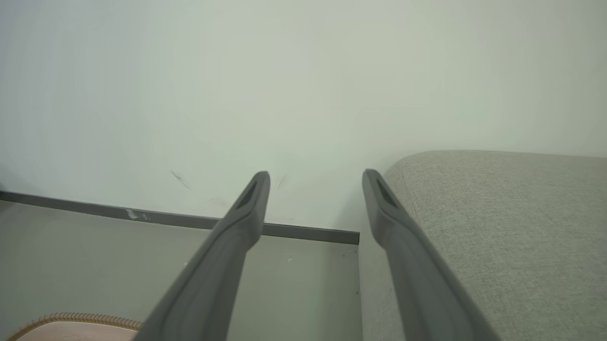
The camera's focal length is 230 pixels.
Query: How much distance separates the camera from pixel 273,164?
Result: Approx. 50 centimeters
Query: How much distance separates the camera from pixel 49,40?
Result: Approx. 41 centimeters
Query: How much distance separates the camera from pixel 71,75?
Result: Approx. 45 centimeters
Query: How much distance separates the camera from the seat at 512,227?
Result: Approx. 20 centimeters
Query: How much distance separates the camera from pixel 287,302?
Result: Approx. 50 centimeters
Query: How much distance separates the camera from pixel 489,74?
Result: Approx. 33 centimeters
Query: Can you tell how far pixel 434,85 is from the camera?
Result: Approx. 35 centimeters
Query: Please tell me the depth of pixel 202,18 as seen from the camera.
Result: Approx. 36 centimeters
